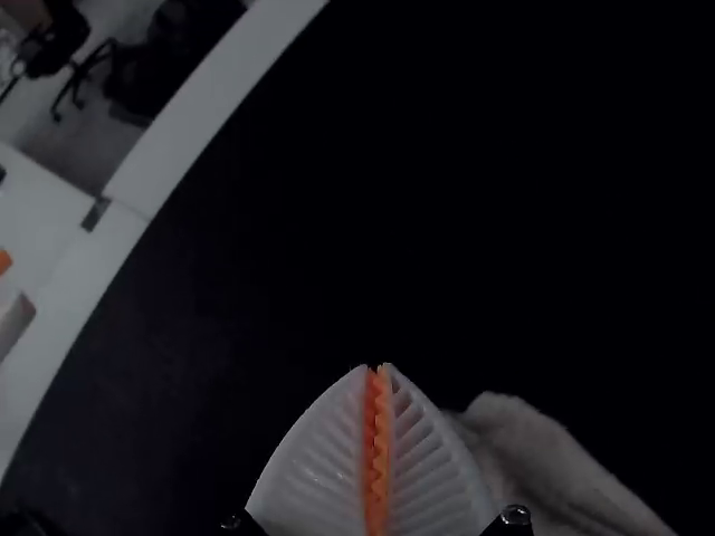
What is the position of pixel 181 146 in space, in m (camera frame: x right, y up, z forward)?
(-0.205, 0.148, 0.650)

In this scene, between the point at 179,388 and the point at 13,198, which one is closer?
the point at 179,388

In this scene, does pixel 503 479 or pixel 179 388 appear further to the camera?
pixel 179 388

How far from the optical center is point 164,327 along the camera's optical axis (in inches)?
18.71

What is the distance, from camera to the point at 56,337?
0.59 m

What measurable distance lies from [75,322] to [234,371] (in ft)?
0.89

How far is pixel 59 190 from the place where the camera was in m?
0.78

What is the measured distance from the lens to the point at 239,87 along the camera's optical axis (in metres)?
0.65

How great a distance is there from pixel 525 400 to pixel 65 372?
446mm

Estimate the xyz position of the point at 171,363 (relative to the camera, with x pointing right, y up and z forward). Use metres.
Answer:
(-0.149, -0.064, 0.450)

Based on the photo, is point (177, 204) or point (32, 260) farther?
point (32, 260)

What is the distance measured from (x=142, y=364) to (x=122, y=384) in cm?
2.8

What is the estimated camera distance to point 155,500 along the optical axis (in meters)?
0.39

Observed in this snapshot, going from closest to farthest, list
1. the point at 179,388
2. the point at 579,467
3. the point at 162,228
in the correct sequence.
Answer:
the point at 579,467 → the point at 179,388 → the point at 162,228

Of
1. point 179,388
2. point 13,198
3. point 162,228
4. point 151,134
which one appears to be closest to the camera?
point 179,388

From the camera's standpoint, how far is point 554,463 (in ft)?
0.88

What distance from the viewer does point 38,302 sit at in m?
0.66

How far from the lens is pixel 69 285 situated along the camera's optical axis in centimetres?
62.3

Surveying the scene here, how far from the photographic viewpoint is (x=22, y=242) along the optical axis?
0.78 meters

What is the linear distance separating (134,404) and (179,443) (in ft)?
0.24

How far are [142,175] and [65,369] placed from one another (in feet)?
0.82

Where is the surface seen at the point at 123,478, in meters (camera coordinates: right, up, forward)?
(-0.186, -0.153, 0.418)
